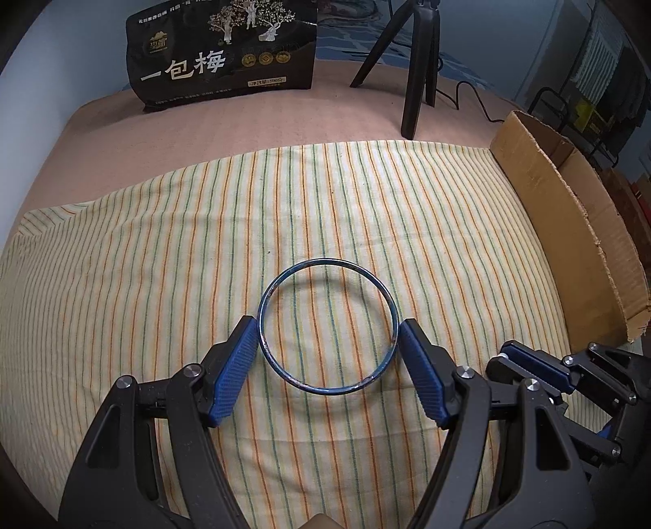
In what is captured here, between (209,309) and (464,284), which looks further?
(464,284)

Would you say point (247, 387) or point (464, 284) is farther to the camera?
point (464, 284)

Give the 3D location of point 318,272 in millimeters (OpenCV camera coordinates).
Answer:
(-5, 9, 142)

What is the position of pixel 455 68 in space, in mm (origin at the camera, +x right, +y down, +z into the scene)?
(382, -554, 509)

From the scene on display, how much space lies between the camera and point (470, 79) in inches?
18.25

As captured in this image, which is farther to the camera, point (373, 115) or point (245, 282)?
point (373, 115)

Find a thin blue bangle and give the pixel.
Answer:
(328, 393)

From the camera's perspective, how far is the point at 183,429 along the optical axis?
0.047 meters

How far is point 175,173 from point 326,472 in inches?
8.86

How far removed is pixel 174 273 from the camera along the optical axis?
13.2cm

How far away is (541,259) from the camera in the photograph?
0.538ft

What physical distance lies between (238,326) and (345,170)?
136 millimetres

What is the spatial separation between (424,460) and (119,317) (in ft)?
0.638

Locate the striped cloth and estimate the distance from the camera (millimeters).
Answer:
(163,265), 133 millimeters

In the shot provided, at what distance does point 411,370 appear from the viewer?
0.097 metres

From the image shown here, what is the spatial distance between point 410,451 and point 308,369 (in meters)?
0.072

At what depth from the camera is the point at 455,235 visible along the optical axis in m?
0.166

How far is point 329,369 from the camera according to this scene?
0.382ft

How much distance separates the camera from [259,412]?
0.335 feet
